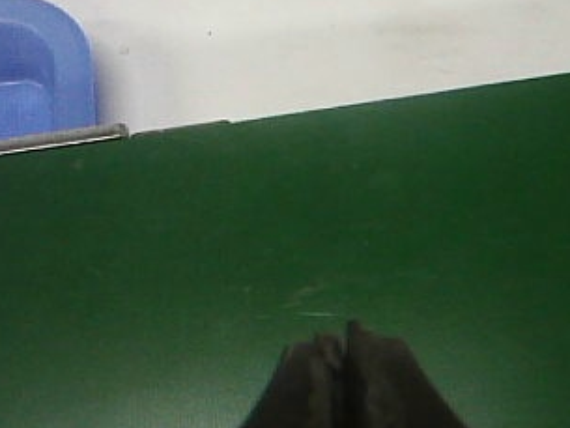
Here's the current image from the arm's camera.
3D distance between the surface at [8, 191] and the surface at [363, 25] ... 168 millimetres
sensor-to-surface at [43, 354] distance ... 280 millimetres
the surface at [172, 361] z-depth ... 278 millimetres
